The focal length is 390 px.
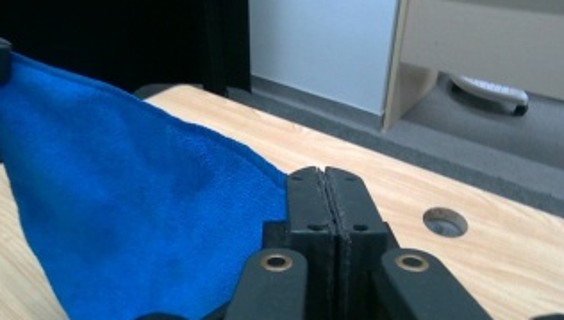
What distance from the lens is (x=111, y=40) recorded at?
138.5cm

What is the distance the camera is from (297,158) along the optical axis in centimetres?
55.6

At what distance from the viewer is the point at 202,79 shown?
169.5 cm

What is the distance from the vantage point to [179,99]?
28.26 inches

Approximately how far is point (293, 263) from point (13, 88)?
26.0 centimetres

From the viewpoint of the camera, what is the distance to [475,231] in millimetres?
429

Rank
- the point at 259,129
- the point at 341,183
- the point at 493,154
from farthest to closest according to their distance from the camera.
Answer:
the point at 493,154 → the point at 259,129 → the point at 341,183

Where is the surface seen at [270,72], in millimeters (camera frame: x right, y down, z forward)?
(-59, -449, 2021)

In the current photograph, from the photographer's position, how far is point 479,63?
138.9 cm

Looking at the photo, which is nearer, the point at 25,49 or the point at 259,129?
the point at 259,129

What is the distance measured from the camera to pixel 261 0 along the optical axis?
6.049 feet

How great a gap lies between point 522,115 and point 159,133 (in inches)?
77.63

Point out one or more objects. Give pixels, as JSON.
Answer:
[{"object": "cloth", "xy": [132, 220]}]

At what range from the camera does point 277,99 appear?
79.42 inches

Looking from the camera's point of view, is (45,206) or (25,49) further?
(25,49)

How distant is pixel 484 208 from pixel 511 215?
0.029 m

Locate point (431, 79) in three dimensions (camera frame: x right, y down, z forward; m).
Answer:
(0.750, -0.403, 1.955)

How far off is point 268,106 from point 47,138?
1.728m
